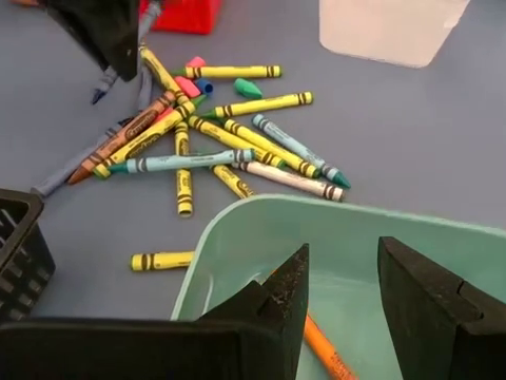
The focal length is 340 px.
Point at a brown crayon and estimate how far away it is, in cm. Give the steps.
Position in the image: (142, 121)
Opposite edges: (68, 183), (174, 95)
Size in pixels = sqrt((174 - 68)^2 + (183 - 95)^2) = 138 px
True size ≈ 9.1 cm
Depth = focal length * true size / size in pixels = 340 * 9.1 / 138 = 22.4 cm
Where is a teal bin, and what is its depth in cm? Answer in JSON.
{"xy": [259, 230], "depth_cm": 16.4}
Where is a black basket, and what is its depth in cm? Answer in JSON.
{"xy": [8, 264], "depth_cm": 13.4}
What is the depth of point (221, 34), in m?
0.33
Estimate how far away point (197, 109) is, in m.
0.26
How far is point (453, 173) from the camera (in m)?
0.25
